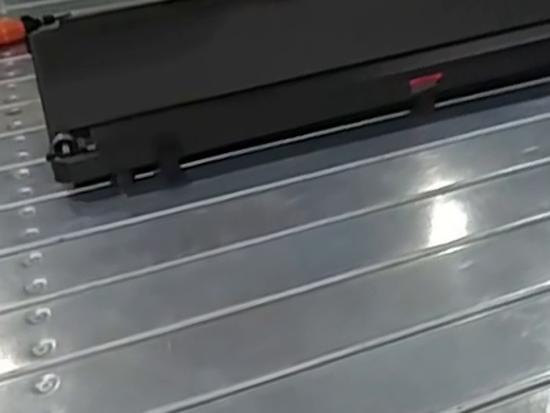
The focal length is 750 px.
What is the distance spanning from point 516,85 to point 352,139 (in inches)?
11.58

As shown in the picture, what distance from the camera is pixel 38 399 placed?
67.0 cm

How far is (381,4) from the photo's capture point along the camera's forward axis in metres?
1.326

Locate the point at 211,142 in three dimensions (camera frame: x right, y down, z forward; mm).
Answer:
(-83, -85, 994)

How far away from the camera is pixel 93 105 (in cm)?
112.5

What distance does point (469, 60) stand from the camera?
3.614ft

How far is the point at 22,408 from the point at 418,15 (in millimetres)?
1004

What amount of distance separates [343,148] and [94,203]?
0.336 m

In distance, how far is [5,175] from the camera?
3.354 ft

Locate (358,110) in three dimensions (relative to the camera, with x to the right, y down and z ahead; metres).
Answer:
(0.119, -0.136, 1.058)

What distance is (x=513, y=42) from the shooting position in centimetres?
113.1

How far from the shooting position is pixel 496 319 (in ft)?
2.340

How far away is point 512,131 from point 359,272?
0.389 m

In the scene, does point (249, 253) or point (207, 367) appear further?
point (249, 253)

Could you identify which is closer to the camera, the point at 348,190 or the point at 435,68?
the point at 348,190

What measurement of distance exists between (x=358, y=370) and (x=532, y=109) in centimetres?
60.9

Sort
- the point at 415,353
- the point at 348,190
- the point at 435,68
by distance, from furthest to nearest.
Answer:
the point at 435,68 → the point at 348,190 → the point at 415,353

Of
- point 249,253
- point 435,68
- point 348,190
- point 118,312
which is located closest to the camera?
point 118,312

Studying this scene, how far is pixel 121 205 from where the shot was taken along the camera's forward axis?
938 millimetres

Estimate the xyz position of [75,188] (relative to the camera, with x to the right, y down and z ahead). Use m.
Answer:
(-0.256, -0.023, 0.971)

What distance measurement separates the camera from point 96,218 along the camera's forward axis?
3.018 ft

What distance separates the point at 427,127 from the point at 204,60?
1.268ft

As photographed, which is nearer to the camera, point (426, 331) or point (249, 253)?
point (426, 331)
